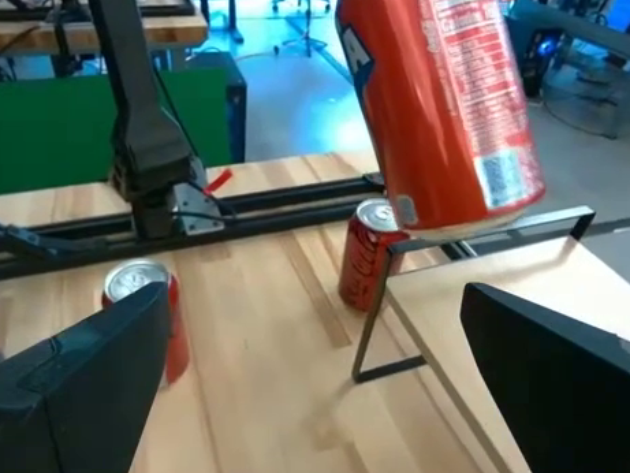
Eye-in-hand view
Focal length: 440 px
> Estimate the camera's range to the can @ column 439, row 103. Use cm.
17.0 centimetres
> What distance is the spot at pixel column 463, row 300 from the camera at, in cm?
11.2 centimetres
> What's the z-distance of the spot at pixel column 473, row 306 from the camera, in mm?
106 millimetres
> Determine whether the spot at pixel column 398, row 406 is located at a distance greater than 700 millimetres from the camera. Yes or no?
No
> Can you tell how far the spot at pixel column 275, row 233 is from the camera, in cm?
62.0 centimetres
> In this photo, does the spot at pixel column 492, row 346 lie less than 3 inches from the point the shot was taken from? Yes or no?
No
